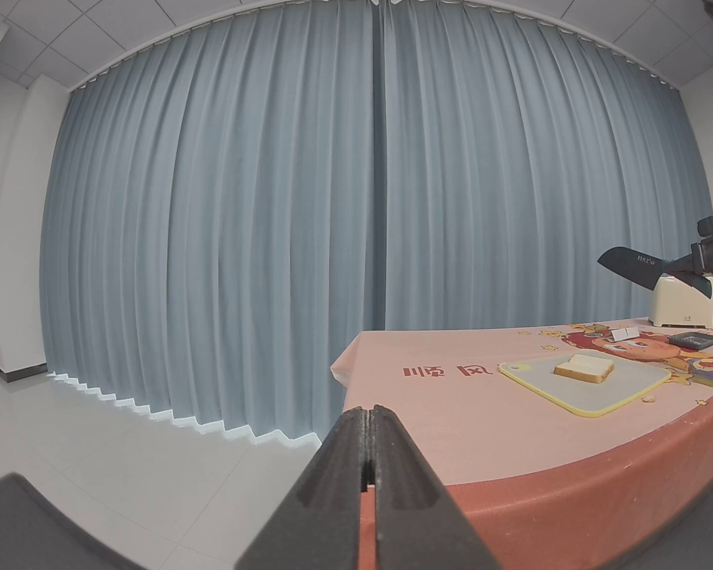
range to the point at (264,191) - 47.8 in.
nearer to lens (the point at (212,69) / the point at (455,404)) - The point at (455,404).
the point at (243,352) / the point at (296,166) distance - 38.9 in.
viewer distance to the point at (243,352) - 49.3 in.
sensor-to-point at (225,144) distance - 46.8 in.
the point at (296,166) distance from viewpoint - 46.7 in.
the point at (547,157) camera range - 43.4 in.
straight-line distance the point at (225,144) to the point at (455,404) - 59.9 in.
